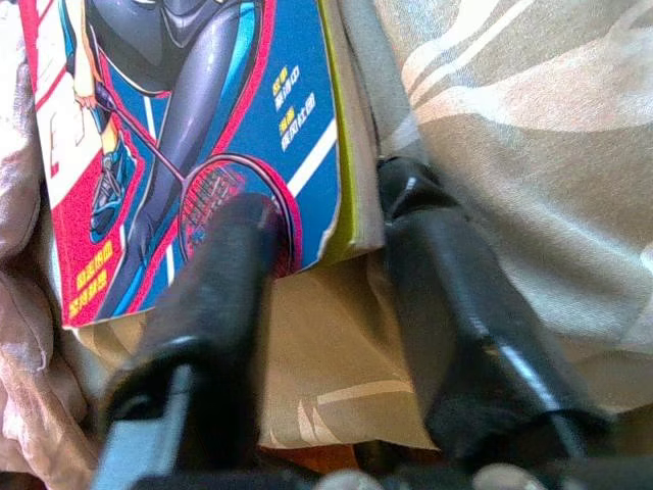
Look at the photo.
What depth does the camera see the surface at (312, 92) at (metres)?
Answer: 0.098 metres
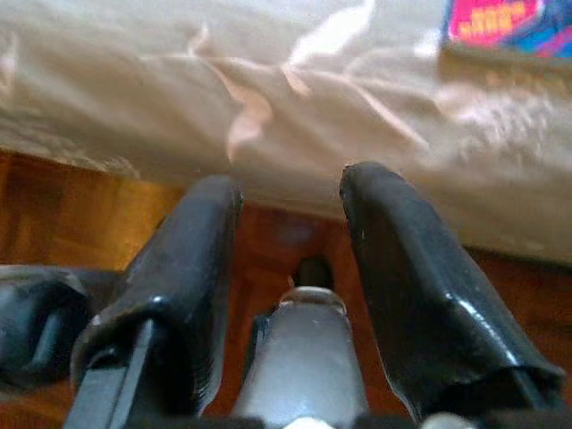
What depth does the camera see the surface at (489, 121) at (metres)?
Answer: 0.201 metres
